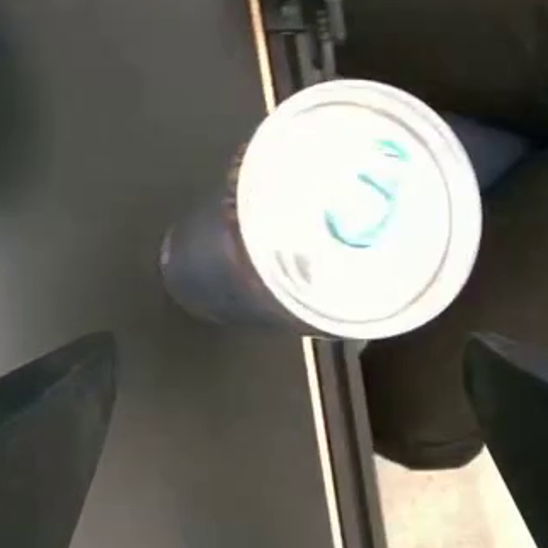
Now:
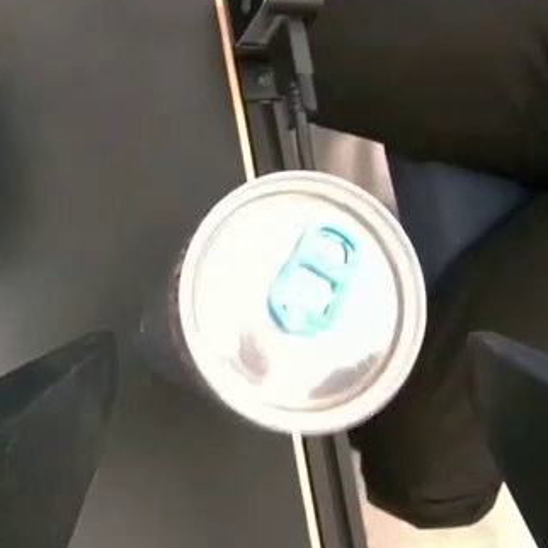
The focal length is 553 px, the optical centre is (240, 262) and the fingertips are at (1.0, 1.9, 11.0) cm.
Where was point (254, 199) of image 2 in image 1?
[307, 109]
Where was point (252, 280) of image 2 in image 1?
[307, 189]
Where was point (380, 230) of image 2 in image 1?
[434, 144]
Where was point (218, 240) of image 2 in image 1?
[271, 148]
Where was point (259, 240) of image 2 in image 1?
[320, 148]
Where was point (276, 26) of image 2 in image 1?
out of view
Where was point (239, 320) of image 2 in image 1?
[294, 228]
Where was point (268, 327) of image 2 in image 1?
[324, 234]
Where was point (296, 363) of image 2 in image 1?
[348, 273]
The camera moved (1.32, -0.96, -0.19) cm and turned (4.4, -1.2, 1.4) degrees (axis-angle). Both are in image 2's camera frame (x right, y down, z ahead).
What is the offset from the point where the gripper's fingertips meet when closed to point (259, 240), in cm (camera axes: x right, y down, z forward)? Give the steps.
Same point in image 1: (320, 148)
Lens distortion: small
Corrected for the turn = (320, 148) rotated by (-4.4, 1.2, -1.4) degrees = (328, 189)
Disparity in x = 328 - 259 = 69 px
Pixels from centre = 328 - 240 = 88 px
Depth = (focal length · move right - pixels from centre · move ahead) / disparity = (553 · 1.32 - 88 · (-0.19)) / 69 = (729.96 - (-16.72)) / 69 = 746.68 / 69 = 10.8 cm
Right of the camera = (x - centre x) · depth / focal length = (259 - 240) · 10.8 / 553 = 0.4 cm
Down from the camera = (y - centre y) · depth / focal length = (240 - 262) · 10.8 / 553 = -0.4 cm
From the fingertips = (right, down, depth) - fingertips = (0.4, -0.4, 10.8) - (1.0, 1.9, 11.0) = (-0.6, -2.3, -0.2) cm
Between the fingers? no
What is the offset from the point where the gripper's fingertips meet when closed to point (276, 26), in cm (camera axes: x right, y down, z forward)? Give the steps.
Same point in image 1: out of view, so can't triangulate
Depth ≈ 22.9 cm
Right of the camera = (x - centre x) · depth / focal length = (276 - 240) · 22.9 / 553 = 1.5 cm
Down from the camera = (y - centre y) · depth / focal length = (26 - 262) · 22.9 / 553 = -9.8 cm
From the fingertips = (right, down, depth) - fingertips = (1.5, -9.8, 22.9) - (1.0, 1.9, 11.0) = (0.5, -11.7, 11.9) cm
Between the fingers? no
